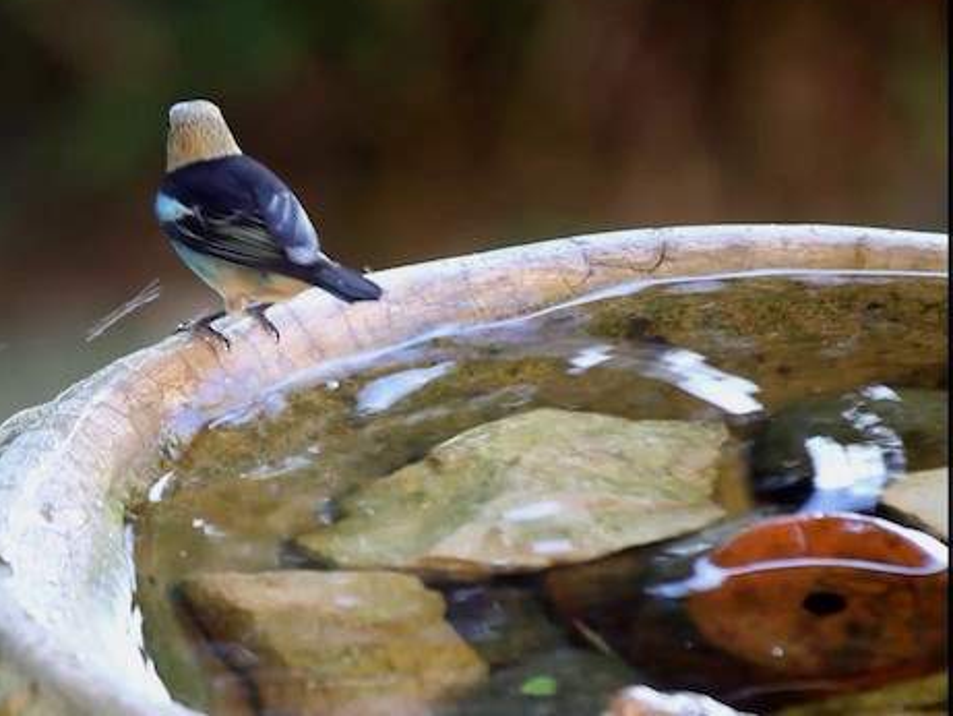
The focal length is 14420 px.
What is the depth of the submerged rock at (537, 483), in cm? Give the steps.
Edge pixels: (297, 537), (724, 462)
Real size ≈ 17.7 cm
Apparent size = √((724 − 297)² + (537 − 462)²) = 434 px
Depth = focal length × real size ÷ apparent size = 14420 × 17.7 ÷ 434 = 588.1 cm
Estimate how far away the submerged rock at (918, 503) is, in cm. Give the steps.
Edge pixels: (945, 466), (945, 541)
Real size ≈ 3.0 cm
Apparent size = 541 − 466 = 75 px
Depth = focal length × real size ÷ apparent size = 14420 × 3.0 ÷ 75 = 576.8 cm
